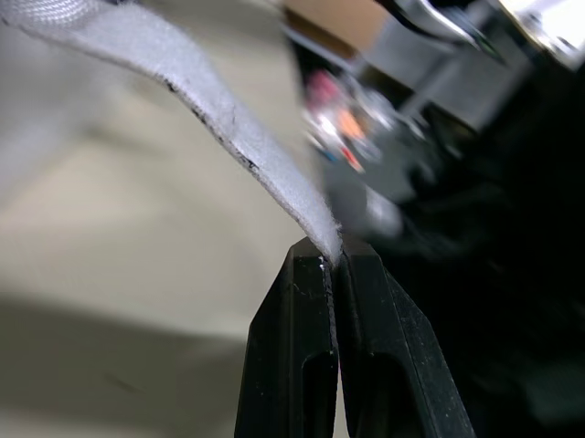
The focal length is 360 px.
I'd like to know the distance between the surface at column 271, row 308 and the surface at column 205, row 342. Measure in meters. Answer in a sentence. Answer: The straight-line distance between the surface at column 271, row 308 and the surface at column 205, row 342 is 0.055 m.
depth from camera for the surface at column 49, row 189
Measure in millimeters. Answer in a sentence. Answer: From the lens, the surface at column 49, row 189 is about 115 mm away.
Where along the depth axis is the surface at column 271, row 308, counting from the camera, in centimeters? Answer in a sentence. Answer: Seen from the camera, the surface at column 271, row 308 lies at a depth of 6.7 cm.
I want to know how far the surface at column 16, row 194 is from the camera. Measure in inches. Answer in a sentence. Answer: The estimated depth of the surface at column 16, row 194 from the camera is 4.3 in.
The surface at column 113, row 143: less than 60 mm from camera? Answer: no
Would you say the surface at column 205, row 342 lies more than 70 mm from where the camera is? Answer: yes
